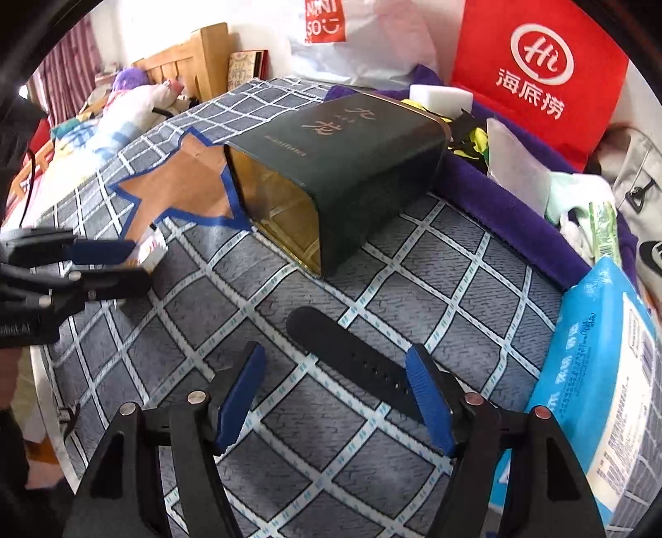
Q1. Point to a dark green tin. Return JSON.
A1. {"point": [352, 165]}

